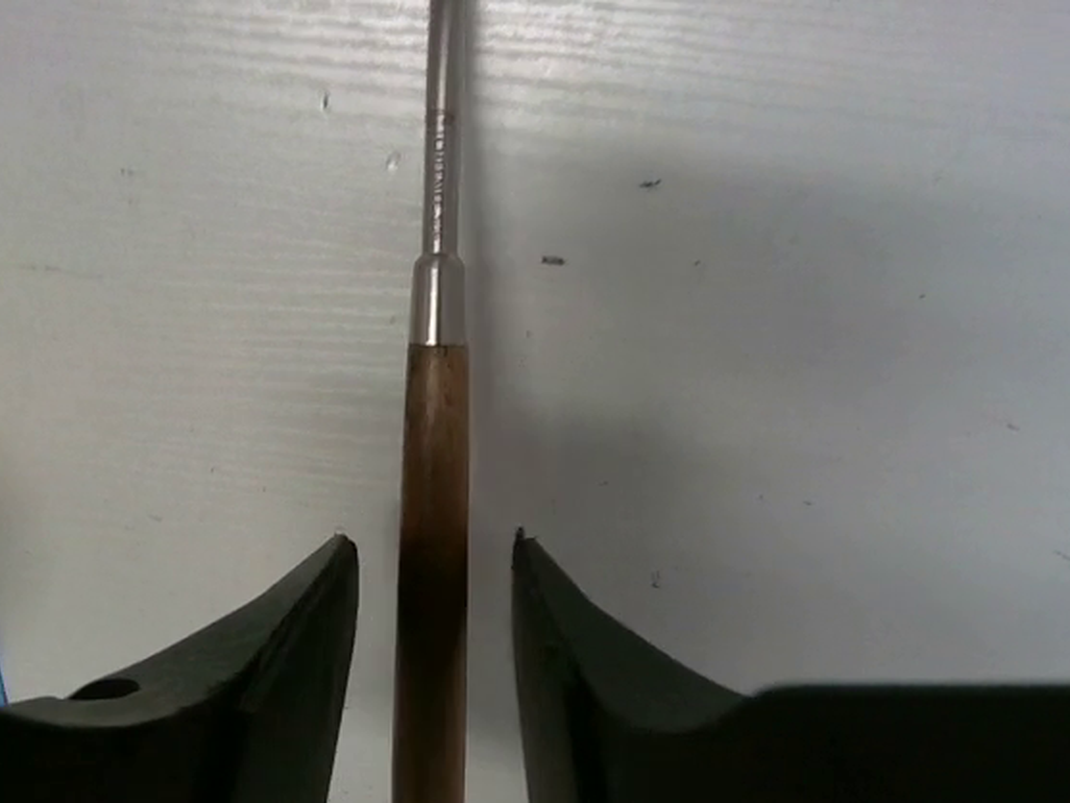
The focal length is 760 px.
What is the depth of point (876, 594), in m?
0.16
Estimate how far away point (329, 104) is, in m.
0.14
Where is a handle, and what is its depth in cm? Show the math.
Pixel: (433, 577)
Edge pixels: (397, 597), (465, 599)
Span in pixels = √((465 - 397)² + (599 - 597)²) = 68 px
Physical span ≈ 1.2 cm
Distance from the camera = focal length · physical span / span in pixels = 760 · 1.2 / 68 = 13.4 cm
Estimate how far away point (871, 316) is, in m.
0.14
